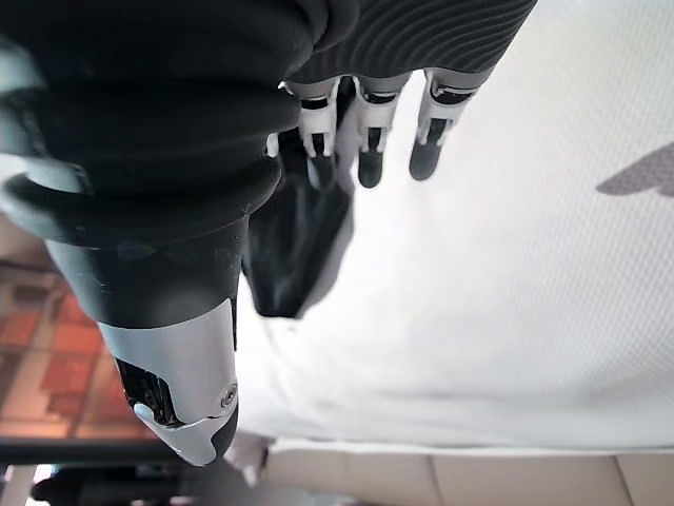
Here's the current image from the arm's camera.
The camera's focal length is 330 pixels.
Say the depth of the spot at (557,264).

~209mm

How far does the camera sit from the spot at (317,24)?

~62mm

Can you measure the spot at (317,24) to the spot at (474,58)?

~55mm

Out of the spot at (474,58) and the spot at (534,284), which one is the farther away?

the spot at (534,284)

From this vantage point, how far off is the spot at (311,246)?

~368mm

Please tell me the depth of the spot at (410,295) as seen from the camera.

~291mm

